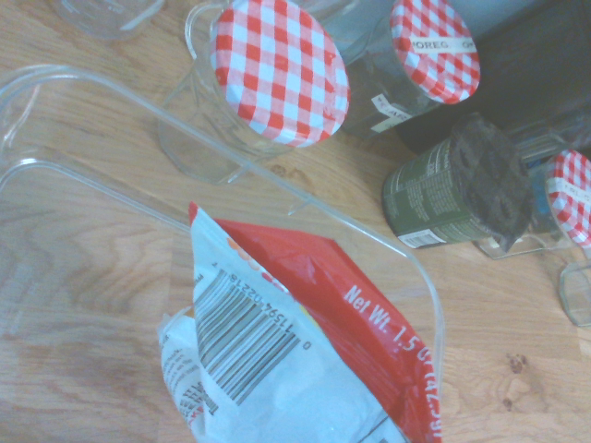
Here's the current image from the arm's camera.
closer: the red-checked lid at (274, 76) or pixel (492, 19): The red-checked lid at (274, 76)
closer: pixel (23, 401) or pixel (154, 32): Pixel (23, 401)
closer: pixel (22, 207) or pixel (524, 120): Pixel (22, 207)
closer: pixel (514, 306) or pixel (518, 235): Pixel (518, 235)
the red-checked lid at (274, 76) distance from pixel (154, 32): 13 cm
